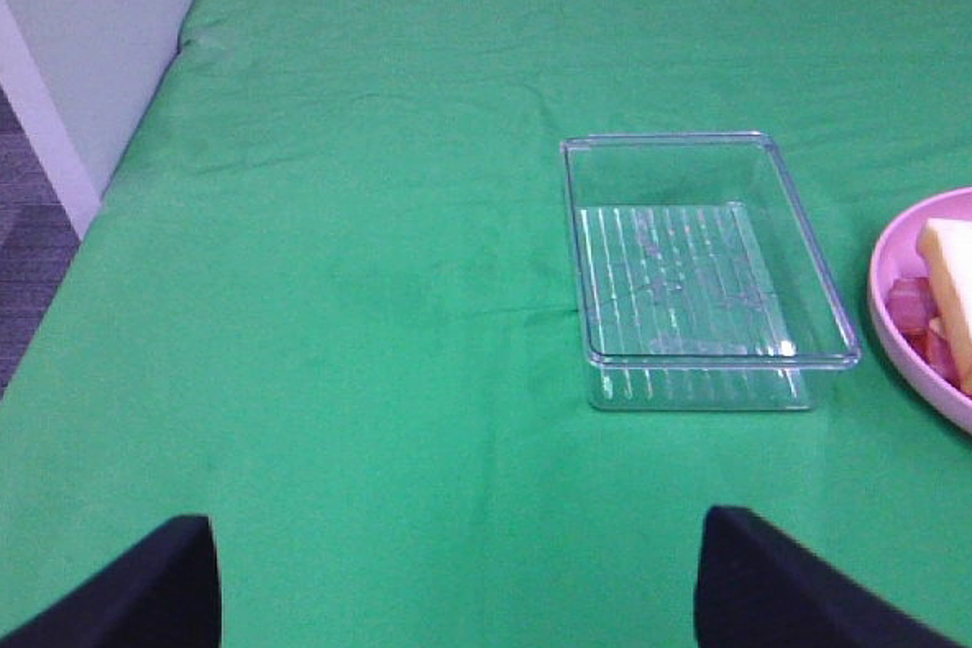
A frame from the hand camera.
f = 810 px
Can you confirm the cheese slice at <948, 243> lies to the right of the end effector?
yep
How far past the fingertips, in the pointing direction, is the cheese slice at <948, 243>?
roughly 33.7 cm
